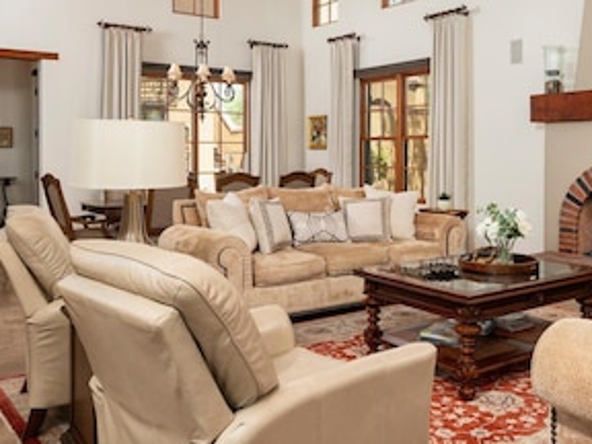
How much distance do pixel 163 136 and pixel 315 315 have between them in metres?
2.47

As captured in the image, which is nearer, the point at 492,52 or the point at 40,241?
the point at 40,241

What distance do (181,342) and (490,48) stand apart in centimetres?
576

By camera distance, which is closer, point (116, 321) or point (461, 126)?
point (116, 321)

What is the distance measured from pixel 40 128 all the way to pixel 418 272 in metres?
5.49

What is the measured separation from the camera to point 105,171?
9.11 ft

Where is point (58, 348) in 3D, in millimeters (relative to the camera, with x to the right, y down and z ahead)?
(-918, 486, 2884)

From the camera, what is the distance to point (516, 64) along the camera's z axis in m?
6.26

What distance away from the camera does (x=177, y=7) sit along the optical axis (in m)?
8.52

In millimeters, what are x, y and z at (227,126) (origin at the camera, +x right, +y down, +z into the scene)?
(-871, -1264, 9011)

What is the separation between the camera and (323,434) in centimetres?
179

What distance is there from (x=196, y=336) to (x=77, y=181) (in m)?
1.36

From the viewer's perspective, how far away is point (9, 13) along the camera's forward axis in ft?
24.8

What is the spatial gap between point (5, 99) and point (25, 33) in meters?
2.36

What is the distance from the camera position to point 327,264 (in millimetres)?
4887

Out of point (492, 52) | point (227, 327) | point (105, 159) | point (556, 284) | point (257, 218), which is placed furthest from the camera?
point (492, 52)

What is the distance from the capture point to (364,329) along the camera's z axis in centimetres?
435

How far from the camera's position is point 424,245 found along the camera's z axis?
17.3 ft

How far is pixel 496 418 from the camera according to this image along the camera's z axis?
302 centimetres

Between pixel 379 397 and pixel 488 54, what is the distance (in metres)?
5.40

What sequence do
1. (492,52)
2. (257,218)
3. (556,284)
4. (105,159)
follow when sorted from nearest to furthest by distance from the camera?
(105,159), (556,284), (257,218), (492,52)

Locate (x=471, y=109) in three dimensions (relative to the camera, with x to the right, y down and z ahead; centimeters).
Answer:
(181, -115, 677)

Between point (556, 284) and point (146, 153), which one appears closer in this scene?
point (146, 153)
